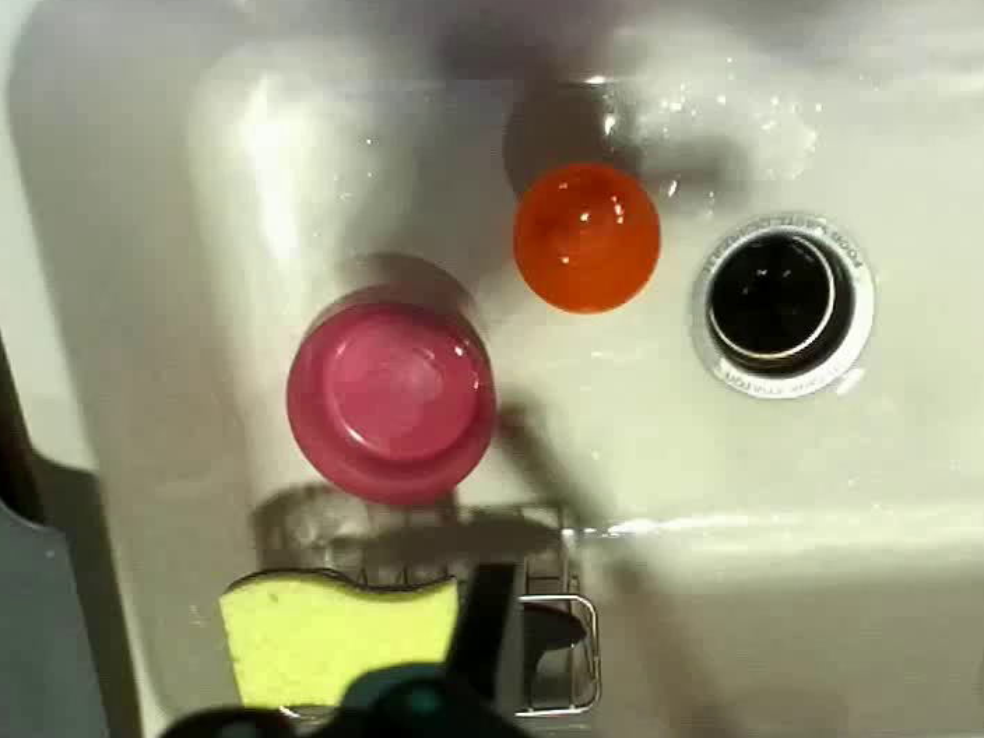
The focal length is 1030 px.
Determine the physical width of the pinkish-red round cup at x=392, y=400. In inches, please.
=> 4.8 inches
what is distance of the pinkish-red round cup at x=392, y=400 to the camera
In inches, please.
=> 25.0 inches
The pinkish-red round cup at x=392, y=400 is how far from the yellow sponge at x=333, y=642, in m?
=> 0.185 meters
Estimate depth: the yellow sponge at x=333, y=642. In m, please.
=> 0.505 meters
